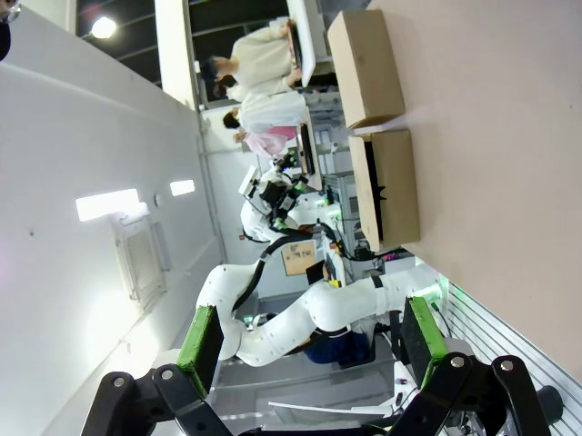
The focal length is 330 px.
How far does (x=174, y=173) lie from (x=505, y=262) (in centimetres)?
424.9

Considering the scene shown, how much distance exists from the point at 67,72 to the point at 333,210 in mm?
2340

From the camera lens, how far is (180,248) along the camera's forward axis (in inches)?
152.58

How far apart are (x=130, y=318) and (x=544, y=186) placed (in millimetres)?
2690

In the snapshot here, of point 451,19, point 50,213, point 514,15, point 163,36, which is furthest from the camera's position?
point 163,36

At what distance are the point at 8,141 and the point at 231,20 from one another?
212.35 inches

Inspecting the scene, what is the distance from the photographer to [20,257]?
134.1 centimetres

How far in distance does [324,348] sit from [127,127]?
9.449 ft

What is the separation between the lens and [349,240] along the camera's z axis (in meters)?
2.48

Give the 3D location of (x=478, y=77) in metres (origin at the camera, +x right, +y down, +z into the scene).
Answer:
(0.245, -0.192, 0.355)

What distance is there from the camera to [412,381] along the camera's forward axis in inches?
37.33

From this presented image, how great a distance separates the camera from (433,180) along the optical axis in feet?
1.86

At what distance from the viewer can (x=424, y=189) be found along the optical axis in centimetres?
61.5

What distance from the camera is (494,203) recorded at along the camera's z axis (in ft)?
1.28

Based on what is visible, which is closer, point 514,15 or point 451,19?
point 514,15

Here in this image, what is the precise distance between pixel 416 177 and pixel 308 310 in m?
0.47

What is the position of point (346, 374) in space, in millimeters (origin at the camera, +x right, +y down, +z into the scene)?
(699, 1875, 3824)

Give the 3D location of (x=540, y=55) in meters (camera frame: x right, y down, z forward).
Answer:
(0.252, -0.171, 0.234)

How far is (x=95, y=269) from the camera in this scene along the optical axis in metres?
2.05

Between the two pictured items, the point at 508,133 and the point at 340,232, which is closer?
the point at 508,133

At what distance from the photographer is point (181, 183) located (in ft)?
14.36

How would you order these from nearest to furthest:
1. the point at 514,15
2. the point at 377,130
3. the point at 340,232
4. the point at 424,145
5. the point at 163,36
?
the point at 514,15
the point at 424,145
the point at 377,130
the point at 340,232
the point at 163,36
